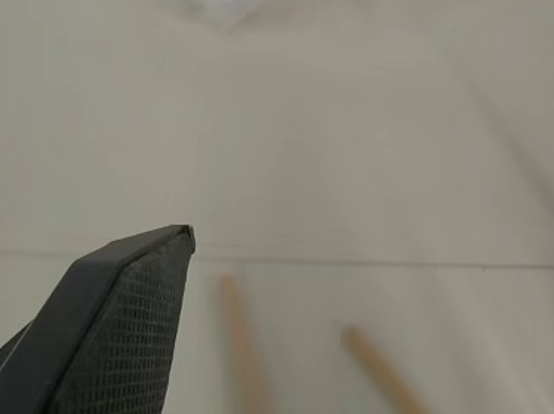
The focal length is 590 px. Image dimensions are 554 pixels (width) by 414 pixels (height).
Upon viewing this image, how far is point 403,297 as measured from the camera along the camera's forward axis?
11.15 inches

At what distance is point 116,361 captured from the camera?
0.072 metres

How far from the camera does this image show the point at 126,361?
2.96 inches

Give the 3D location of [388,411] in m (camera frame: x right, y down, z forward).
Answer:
(0.047, 0.085, 0.241)

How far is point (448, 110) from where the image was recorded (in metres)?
0.400

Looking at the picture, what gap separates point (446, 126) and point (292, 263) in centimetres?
16.5

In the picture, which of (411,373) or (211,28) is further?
(211,28)

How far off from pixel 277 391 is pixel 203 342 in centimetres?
3.9

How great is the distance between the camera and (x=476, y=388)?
251 mm

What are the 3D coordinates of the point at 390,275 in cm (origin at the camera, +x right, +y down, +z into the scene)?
(5.7, 3.5, 29.3)

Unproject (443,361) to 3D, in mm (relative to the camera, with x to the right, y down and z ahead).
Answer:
(75, 70, 260)

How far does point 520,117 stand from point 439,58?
0.084m

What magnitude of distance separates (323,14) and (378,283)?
274 mm

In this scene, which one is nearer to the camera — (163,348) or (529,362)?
(163,348)

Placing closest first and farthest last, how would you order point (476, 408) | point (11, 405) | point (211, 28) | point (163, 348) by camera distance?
point (11, 405)
point (163, 348)
point (476, 408)
point (211, 28)

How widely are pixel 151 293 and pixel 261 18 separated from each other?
42.0 centimetres

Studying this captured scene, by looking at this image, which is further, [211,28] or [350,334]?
[211,28]

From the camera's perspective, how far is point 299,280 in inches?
11.27

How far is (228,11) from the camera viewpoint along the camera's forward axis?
463 millimetres

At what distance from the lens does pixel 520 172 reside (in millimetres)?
357

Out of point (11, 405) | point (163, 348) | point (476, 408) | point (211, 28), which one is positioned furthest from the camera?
point (211, 28)

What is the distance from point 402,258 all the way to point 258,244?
2.93 inches

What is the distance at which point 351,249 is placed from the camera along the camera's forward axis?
11.93 inches
